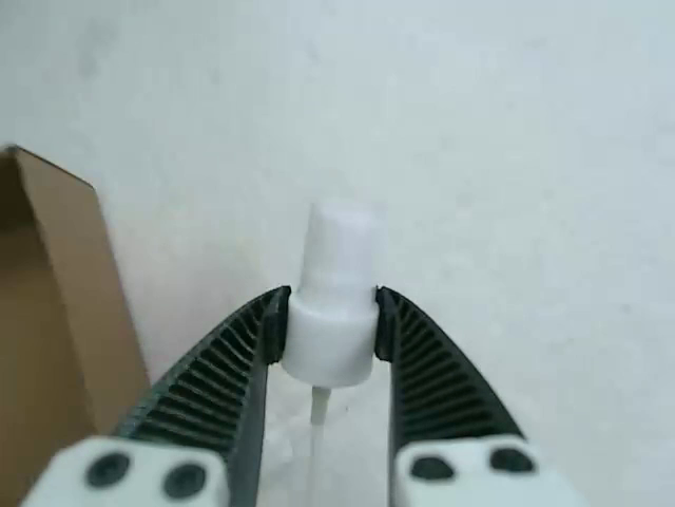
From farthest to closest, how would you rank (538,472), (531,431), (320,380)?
(531,431) > (320,380) > (538,472)

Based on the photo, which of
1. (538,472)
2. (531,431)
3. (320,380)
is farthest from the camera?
(531,431)

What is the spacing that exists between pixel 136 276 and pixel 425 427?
197 millimetres

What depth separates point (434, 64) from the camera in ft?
0.795

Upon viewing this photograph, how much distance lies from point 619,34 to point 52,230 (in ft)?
0.913

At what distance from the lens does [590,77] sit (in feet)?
0.768

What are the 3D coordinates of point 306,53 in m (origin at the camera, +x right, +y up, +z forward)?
(-0.021, 0.105, 0.250)

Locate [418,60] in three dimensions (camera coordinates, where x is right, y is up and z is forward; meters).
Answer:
(0.036, 0.098, 0.243)

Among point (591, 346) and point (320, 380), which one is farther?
point (591, 346)

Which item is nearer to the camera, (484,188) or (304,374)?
(304,374)

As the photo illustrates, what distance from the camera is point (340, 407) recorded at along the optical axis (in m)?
0.218

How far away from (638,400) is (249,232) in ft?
0.634

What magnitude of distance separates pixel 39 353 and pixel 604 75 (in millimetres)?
305

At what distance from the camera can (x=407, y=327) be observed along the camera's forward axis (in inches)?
4.78

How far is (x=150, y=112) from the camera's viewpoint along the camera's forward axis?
0.255 metres

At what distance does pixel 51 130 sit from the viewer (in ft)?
0.863

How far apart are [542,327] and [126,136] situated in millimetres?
231

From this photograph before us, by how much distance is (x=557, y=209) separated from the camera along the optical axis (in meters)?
0.224

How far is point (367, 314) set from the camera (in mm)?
131

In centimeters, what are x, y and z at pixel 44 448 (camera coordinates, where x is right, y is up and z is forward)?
(-14.3, -9.2, 22.4)

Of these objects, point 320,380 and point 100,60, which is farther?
point 100,60

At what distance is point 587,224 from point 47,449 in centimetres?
27.4

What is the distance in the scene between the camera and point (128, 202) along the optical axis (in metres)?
0.250
